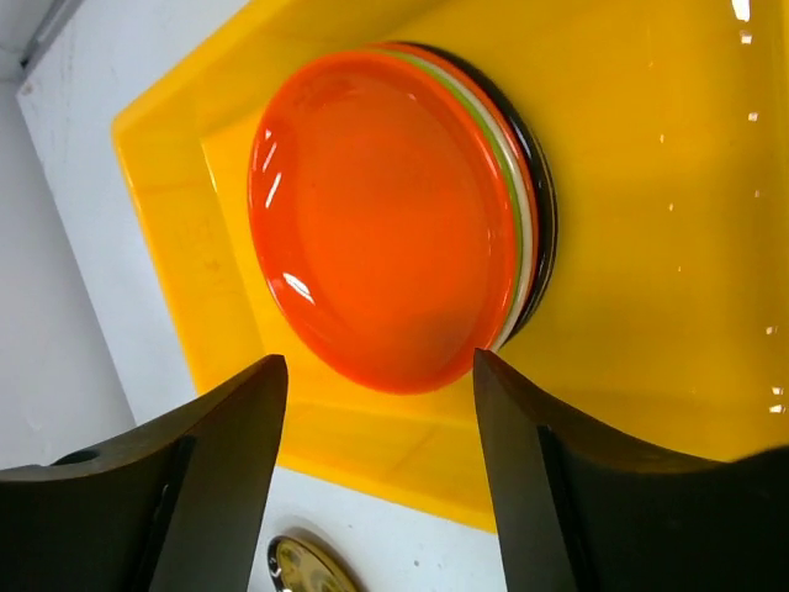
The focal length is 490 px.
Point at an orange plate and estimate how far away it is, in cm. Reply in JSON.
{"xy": [382, 236], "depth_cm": 23.4}
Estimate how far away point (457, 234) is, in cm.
20.5
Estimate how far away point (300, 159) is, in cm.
24.1
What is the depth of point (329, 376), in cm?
35.5
